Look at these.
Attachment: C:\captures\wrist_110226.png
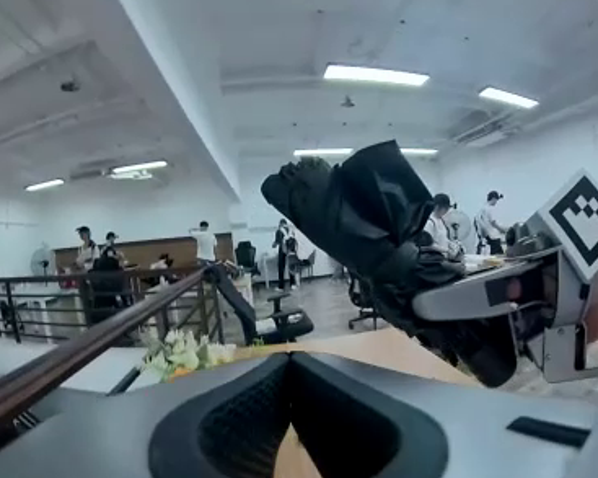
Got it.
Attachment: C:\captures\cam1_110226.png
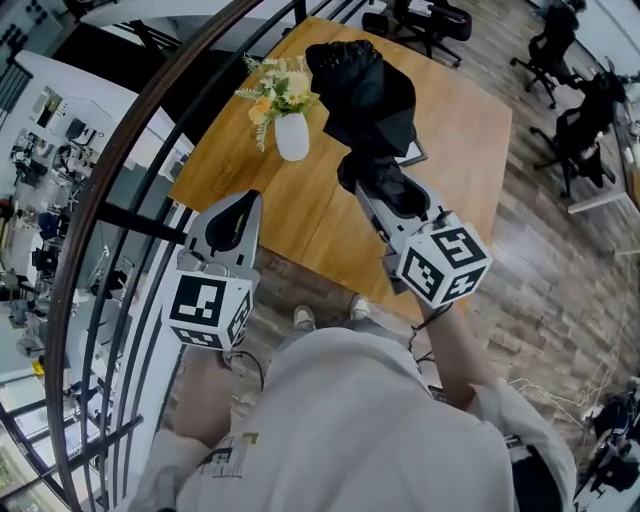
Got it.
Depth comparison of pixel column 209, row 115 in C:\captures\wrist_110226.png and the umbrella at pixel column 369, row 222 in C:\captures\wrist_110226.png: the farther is pixel column 209, row 115 in C:\captures\wrist_110226.png.
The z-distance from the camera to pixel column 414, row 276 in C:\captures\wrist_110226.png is 21 centimetres.
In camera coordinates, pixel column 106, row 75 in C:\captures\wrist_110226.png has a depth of 211 centimetres.
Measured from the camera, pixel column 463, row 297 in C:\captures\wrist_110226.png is 17 centimetres away.
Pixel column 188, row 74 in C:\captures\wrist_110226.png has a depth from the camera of 150 centimetres.
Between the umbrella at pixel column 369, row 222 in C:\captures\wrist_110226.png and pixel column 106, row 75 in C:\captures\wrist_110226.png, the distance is 358 centimetres.
